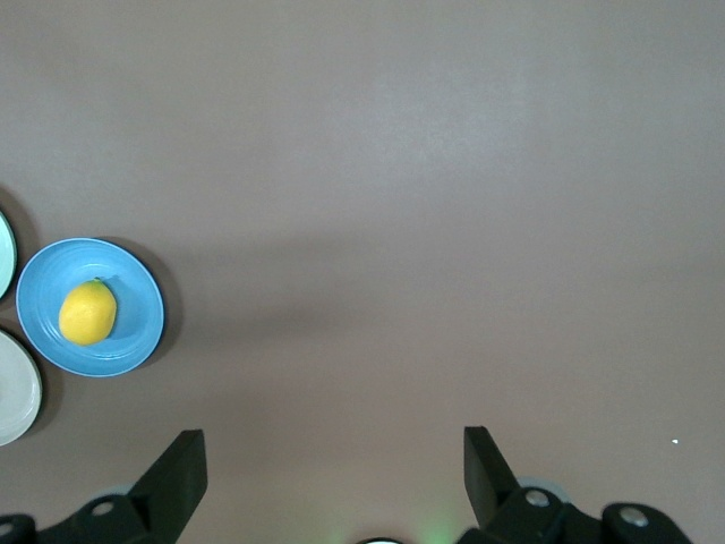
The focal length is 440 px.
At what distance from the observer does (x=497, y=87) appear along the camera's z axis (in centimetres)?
55.6

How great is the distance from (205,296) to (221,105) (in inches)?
10.09

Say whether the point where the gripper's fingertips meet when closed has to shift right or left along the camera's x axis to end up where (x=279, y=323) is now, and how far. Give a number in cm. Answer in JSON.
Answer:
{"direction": "left", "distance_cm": 11.1}

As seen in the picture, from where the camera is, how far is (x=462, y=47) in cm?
54.5

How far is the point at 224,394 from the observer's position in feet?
2.118

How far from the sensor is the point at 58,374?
2.092 feet

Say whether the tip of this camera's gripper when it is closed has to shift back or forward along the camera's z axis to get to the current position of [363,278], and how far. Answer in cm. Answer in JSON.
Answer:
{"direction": "forward", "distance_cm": 44.5}

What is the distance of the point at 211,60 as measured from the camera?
54.8 cm

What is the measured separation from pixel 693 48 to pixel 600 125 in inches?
5.53

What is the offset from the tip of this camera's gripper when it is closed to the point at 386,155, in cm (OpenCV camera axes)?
(3.9, -21.4, 41.0)

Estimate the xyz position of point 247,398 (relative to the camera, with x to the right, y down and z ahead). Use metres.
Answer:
(-0.174, 0.184, 0.646)

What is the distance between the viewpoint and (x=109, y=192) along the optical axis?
58.2 cm

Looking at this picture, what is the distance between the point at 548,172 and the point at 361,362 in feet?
1.197

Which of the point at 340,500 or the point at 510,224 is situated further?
the point at 340,500

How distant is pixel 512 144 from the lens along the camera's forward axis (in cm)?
57.1

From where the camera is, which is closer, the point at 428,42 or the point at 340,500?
the point at 428,42

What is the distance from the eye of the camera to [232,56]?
1.794ft

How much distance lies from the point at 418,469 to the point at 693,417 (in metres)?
0.423

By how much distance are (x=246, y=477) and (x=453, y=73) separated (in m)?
0.651

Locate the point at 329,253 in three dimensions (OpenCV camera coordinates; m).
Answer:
(-0.050, -0.028, 0.601)

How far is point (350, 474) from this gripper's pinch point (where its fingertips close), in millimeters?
567

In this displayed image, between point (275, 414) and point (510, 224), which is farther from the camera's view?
point (275, 414)

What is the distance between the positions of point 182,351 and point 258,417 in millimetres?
148

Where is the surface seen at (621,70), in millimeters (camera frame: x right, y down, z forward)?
(325, -258, 552)

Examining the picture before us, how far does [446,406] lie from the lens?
2.131ft
